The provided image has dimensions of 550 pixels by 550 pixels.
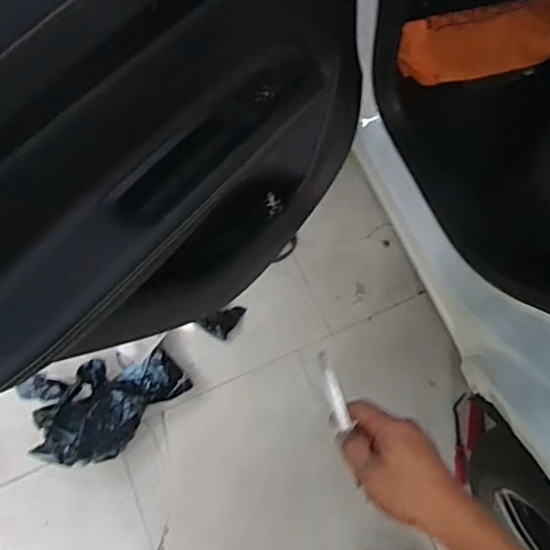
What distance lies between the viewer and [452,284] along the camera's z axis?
1.104 metres

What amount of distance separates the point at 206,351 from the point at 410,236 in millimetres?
650

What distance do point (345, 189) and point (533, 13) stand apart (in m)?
0.643

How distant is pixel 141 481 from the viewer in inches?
59.40

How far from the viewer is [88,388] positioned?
5.013 feet

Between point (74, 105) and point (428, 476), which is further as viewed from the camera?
point (74, 105)

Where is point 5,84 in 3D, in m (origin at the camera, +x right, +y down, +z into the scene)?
(-0.197, -0.140, 0.446)

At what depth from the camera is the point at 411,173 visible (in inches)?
47.22

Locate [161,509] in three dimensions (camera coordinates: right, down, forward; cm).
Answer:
(-28.1, 58.9, 147.8)

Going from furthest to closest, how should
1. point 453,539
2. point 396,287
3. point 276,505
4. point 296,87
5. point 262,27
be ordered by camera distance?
point 396,287 → point 276,505 → point 296,87 → point 262,27 → point 453,539

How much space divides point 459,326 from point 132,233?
0.700 metres

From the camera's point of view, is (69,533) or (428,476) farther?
(69,533)

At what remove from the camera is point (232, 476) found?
4.846 ft

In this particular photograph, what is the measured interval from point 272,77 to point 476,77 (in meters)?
0.729

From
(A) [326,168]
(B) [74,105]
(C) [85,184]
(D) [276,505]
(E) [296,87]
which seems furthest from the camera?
(D) [276,505]

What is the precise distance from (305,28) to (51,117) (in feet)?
1.210

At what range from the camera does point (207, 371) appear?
5.106 feet

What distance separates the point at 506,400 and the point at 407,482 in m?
0.430

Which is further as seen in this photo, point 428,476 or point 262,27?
point 262,27

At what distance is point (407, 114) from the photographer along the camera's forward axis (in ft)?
4.002

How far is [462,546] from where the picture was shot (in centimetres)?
42.0

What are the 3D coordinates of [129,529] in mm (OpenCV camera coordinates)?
(-359, 634, 1473)

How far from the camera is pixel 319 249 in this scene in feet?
5.462
